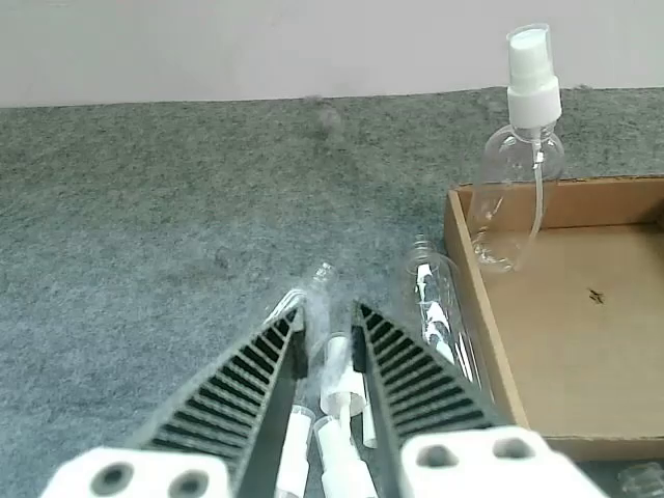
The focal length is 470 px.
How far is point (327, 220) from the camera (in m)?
0.334
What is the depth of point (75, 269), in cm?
31.5
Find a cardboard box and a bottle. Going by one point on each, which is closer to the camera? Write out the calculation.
Cardboard box: pixel (571, 326), depth ~ 27.1 cm
Bottle: pixel (524, 150), depth ~ 23.6 cm
Compare the depths: 23.6 < 27.1
Closer: bottle
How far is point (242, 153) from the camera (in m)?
0.388
